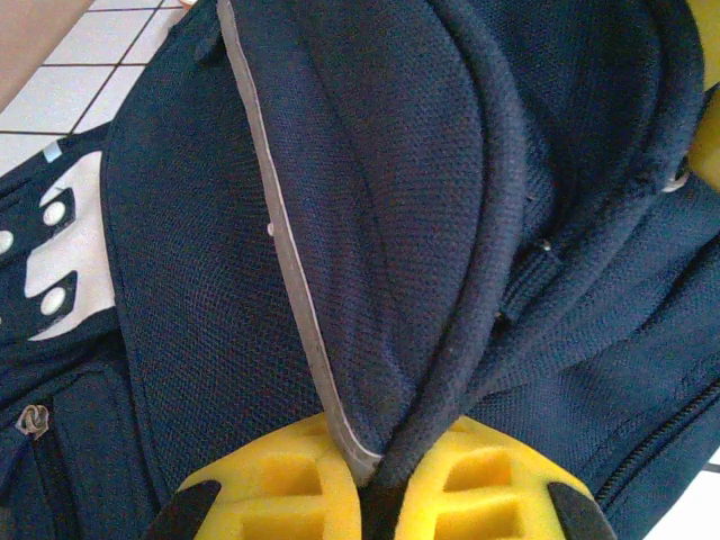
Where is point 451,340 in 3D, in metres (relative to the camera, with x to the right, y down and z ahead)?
(0.015, 0.011, 0.071)

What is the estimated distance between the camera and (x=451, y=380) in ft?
0.226

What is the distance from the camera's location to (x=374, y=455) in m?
0.069

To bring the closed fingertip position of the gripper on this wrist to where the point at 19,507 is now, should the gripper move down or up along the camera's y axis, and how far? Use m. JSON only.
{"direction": "down", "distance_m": 0.055}

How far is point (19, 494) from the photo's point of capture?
16.9 centimetres

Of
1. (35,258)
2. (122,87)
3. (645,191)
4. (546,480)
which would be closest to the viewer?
(546,480)

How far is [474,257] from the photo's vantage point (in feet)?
0.240

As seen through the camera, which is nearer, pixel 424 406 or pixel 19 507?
pixel 424 406

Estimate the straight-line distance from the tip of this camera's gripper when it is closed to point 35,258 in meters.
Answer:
0.212

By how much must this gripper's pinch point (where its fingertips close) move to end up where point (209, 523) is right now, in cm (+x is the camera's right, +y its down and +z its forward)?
(-2.0, -0.3, -4.0)

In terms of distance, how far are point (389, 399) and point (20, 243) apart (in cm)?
24.3

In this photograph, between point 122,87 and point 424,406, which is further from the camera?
point 122,87

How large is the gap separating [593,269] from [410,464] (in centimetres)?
4.9

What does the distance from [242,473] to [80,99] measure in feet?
1.603

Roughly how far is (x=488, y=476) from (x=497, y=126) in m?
0.058

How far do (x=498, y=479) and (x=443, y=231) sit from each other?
1.58 inches

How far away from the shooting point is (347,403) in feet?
0.251

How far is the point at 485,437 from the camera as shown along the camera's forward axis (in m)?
0.075

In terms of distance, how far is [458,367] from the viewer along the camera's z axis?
6.9cm

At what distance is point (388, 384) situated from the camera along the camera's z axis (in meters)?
0.073

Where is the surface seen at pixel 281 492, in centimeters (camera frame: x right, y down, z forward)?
(-1.2, 3.5, 7.1)

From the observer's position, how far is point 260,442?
0.244 ft

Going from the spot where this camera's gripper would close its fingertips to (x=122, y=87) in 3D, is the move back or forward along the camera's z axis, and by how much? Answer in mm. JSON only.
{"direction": "forward", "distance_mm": 340}

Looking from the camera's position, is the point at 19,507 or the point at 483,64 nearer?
the point at 483,64

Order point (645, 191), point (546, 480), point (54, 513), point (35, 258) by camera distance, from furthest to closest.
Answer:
point (35, 258) → point (54, 513) → point (645, 191) → point (546, 480)

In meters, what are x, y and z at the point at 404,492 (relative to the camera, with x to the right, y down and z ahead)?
(0.007, 0.031, 0.063)

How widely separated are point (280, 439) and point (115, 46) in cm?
54.0
